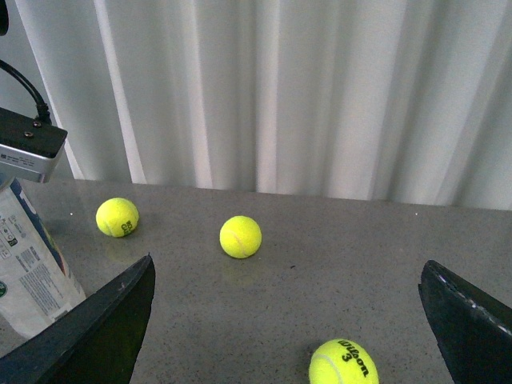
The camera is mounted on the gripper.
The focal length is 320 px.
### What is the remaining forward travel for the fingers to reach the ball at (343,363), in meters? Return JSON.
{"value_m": 0.110}

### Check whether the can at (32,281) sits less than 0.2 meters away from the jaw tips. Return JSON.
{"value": false}

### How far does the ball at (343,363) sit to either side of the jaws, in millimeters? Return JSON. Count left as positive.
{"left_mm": -77}

